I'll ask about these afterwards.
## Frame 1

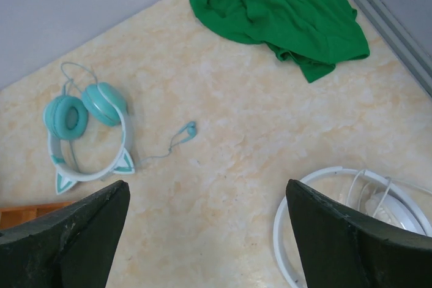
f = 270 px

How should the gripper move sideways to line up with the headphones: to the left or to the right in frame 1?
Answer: Left
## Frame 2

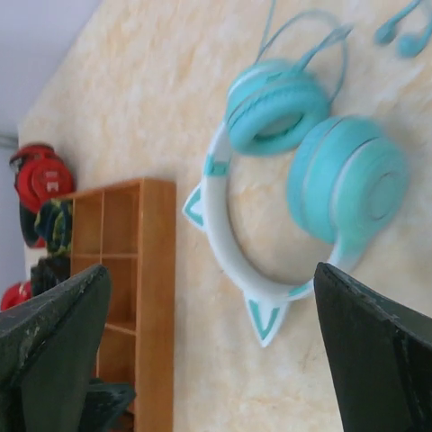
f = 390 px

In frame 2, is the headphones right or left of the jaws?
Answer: Right
